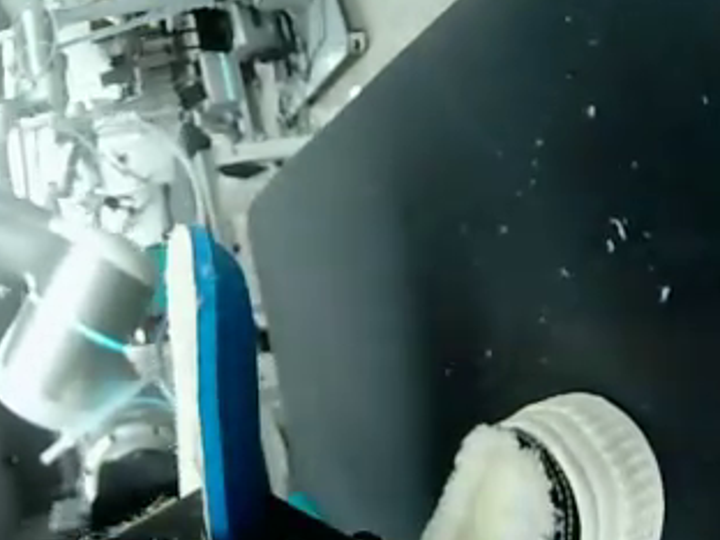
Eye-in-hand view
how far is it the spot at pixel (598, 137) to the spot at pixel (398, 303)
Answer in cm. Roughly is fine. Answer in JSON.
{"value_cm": 18}
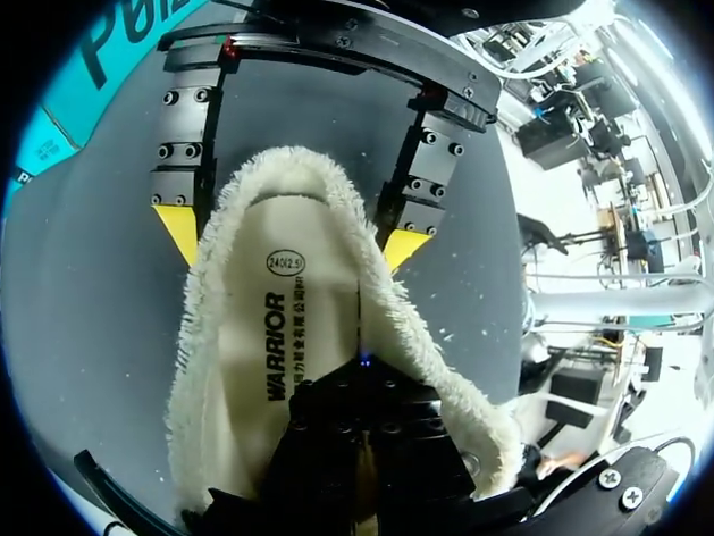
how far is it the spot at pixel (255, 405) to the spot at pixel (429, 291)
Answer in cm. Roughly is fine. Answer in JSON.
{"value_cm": 12}
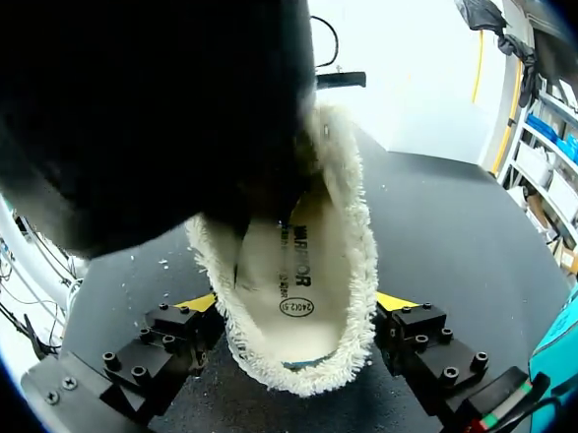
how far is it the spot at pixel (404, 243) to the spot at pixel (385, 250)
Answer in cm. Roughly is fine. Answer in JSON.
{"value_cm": 2}
